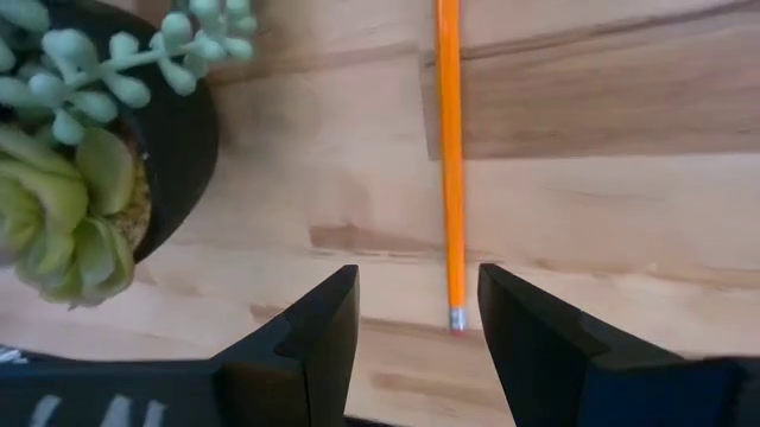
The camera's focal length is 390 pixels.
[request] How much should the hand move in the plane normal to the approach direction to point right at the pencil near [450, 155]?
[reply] 1.3 centimeters to the right, 2.5 centimeters up
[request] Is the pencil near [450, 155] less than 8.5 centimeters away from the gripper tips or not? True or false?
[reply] true
